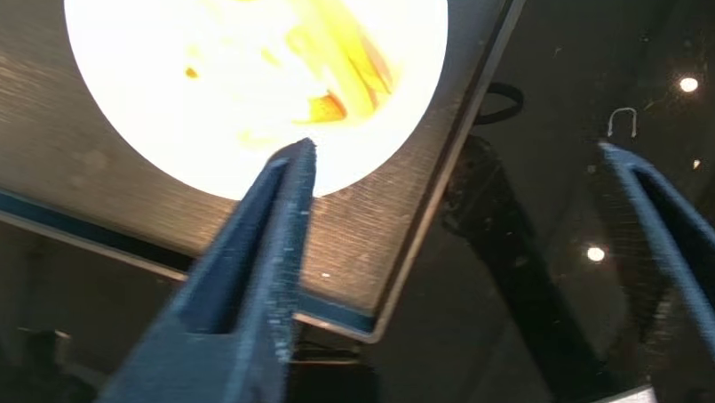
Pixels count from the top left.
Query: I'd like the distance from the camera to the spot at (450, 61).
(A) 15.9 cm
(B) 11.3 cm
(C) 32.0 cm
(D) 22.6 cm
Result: (D)
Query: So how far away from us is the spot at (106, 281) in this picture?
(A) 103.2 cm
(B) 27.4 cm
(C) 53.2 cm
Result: (B)
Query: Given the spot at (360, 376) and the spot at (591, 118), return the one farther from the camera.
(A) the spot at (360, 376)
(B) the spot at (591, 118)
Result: (A)
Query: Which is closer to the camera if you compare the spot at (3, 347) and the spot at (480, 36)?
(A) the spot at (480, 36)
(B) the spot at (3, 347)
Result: (A)
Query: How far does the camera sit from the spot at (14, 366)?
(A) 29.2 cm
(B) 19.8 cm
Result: (A)
